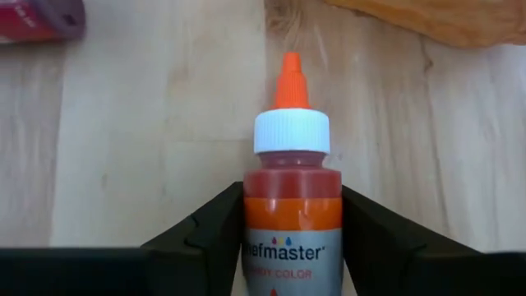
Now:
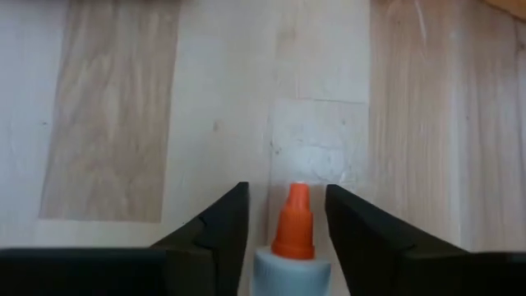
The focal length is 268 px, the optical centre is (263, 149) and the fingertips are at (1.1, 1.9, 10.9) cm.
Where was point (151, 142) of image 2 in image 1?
[36, 200]
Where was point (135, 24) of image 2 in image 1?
[17, 80]
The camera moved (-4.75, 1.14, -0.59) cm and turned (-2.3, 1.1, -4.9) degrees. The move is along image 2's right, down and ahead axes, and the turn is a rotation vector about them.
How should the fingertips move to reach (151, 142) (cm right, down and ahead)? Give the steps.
Match in image 1: (36, 200)
Lens distortion: small
Without the rotation = (36, 200) rotated by (2.3, -1.1, 4.9) degrees = (25, 170)
Shift in x = 25 - 151 = -126 px
Pixels from centre = 25 - 263 = -238 px
Depth = (focal length × move right - pixels from centre × move ahead) / shift = (268 × (-4.75) - (-238) × (-0.59)) / (-126) = (-1273 - 140.42) / (-126) = -1413.42 / (-126) = 11.2 cm
Right of the camera = (x - centre x) × depth / focal length = (151 - 263) × 11.2 / 268 = -4.7 cm
Down from the camera = (y - centre y) × depth / focal length = (142 - 149) × 11.2 / 268 = -0.3 cm
Offset = (right, down, depth) - fingertips = (-4.7, -0.3, 11.2) - (1.1, 1.9, 10.9) = (-5.8, -2.2, 0.3) cm
Between the fingers? no
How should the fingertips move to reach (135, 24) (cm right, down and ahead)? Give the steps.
Match in image 1: (17, 80)
Lens distortion: small
Without the rotation = (17, 80) rotated by (2.3, -1.1, 4.9) degrees = (12, 45)
Shift in x = 12 - 135 = -123 px
Pixels from centre = 12 - 263 = -251 px
Depth = (focal length × move right - pixels from centre × move ahead) / shift = (268 × (-4.75) - (-251) × (-0.59)) / (-123) = (-1273 - 148.09) / (-123) = -1421.09 / (-123) = 11.6 cm
Right of the camera = (x - centre x) × depth / focal length = (135 - 263) × 11.6 / 268 = -5.5 cm
Down from the camera = (y - centre y) × depth / focal length = (24 - 149) × 11.6 / 268 = -5.4 cm
Offset = (right, down, depth) - fingertips = (-5.5, -5.4, 11.6) - (1.1, 1.9, 10.9) = (-6.6, -7.3, 0.7) cm
Between the fingers? no
